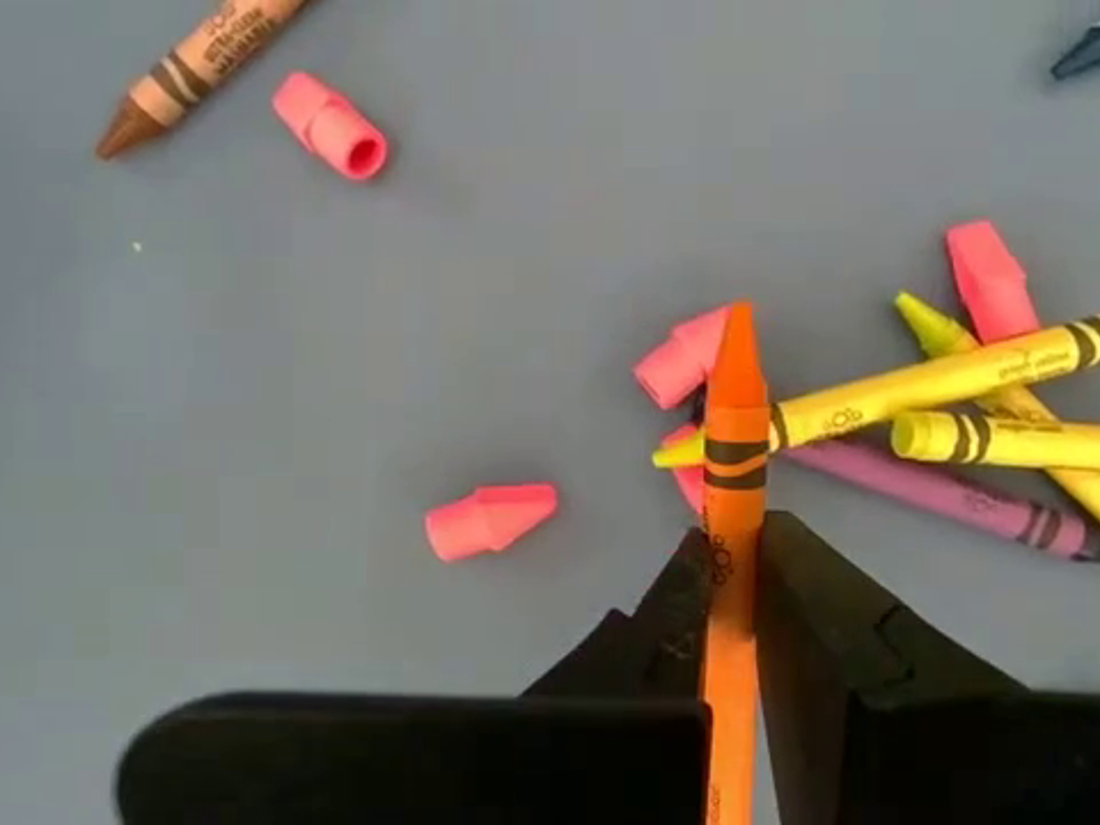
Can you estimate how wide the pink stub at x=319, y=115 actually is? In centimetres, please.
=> 1.1 centimetres
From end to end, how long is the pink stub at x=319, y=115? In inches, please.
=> 0.9 inches
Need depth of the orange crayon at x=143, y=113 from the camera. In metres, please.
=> 0.137 metres
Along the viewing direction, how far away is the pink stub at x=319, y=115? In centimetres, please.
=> 13.6 centimetres
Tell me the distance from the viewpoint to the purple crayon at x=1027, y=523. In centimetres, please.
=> 14.2 centimetres
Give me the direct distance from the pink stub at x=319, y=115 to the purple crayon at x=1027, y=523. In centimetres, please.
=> 15.4 centimetres
